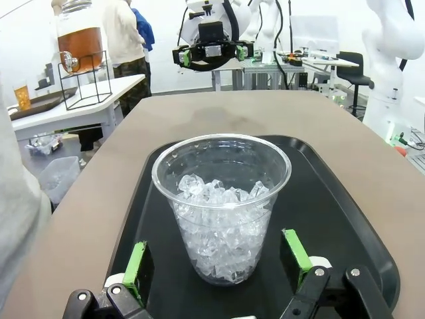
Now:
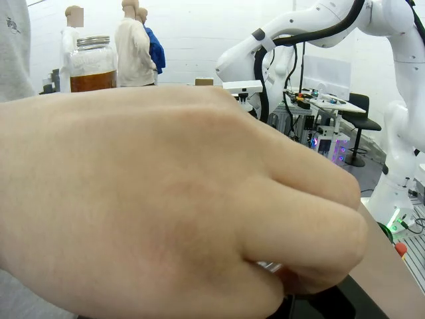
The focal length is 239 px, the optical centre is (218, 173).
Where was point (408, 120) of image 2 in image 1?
[382, 30]
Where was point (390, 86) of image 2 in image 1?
hidden
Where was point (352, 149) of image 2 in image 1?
[352, 107]
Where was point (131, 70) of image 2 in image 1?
[120, 48]
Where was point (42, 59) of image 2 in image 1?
[34, 56]
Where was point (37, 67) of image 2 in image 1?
[30, 65]
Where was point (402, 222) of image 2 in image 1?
[400, 139]
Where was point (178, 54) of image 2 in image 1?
[168, 33]
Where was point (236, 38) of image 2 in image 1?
hidden
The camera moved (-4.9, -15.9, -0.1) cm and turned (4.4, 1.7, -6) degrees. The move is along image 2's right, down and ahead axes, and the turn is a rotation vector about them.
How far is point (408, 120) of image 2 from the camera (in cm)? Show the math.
Match in image 1: (382, 30)
Lens distortion: too large to triangulate
Depth ≈ 49.1 cm
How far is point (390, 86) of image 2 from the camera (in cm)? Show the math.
Match in image 1: hidden, so can't triangulate
Depth ≈ 244.2 cm
